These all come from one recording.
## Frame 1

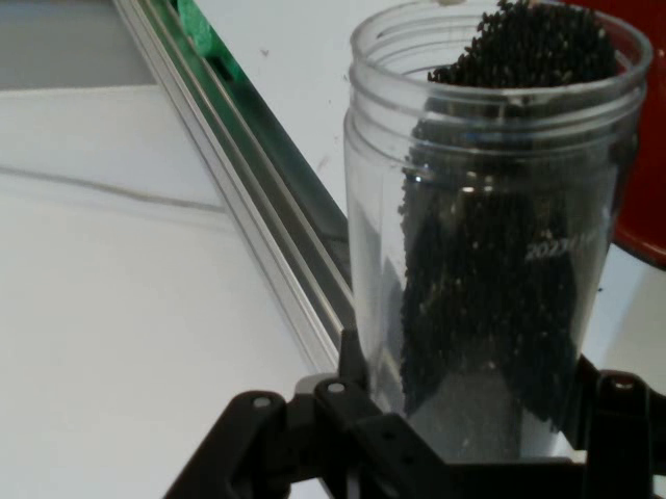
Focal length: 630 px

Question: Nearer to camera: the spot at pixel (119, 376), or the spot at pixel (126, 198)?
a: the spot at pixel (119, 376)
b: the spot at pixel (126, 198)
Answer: a

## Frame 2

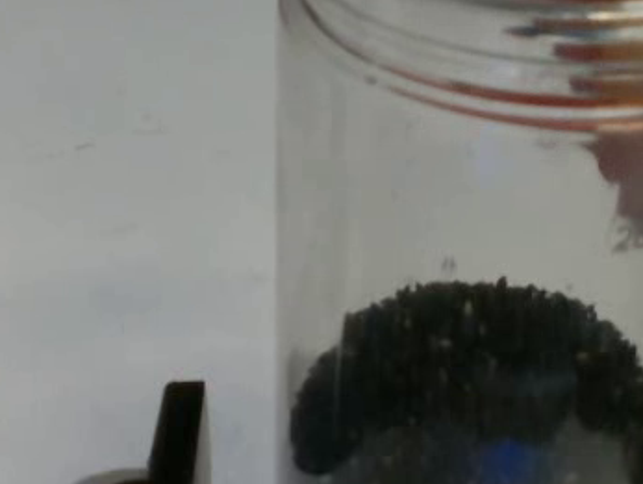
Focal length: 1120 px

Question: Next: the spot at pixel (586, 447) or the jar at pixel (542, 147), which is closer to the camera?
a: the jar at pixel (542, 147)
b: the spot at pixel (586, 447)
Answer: a

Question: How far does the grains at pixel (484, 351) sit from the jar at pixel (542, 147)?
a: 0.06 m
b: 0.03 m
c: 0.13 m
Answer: b

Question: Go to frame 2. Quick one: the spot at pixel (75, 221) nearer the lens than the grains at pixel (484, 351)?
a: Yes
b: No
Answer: b

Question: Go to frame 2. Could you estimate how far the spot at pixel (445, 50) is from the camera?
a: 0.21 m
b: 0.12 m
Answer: b

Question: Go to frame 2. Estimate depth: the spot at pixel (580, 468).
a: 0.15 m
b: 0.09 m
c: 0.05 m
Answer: a

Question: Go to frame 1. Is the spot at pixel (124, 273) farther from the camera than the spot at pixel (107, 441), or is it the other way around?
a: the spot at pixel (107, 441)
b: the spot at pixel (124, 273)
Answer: b

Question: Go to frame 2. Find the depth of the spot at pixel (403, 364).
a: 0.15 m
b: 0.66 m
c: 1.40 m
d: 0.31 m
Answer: a

